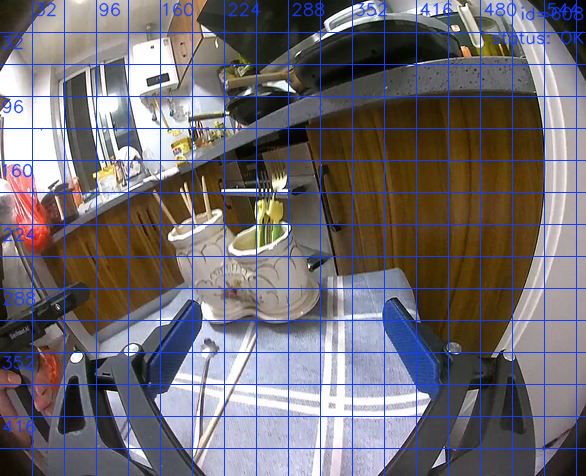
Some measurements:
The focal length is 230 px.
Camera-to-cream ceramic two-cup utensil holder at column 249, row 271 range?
24.9 cm
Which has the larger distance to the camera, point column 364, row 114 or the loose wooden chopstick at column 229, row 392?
point column 364, row 114
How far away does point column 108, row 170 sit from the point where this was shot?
128.1 cm
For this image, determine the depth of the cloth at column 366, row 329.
24.1 cm
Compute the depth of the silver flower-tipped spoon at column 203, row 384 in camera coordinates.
21.7 cm
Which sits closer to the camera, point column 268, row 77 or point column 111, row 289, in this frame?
point column 268, row 77
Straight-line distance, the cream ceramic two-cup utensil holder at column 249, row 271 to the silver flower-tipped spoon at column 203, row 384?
15.4 cm
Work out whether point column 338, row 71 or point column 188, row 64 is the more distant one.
point column 188, row 64
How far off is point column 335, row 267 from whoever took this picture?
57.8 cm
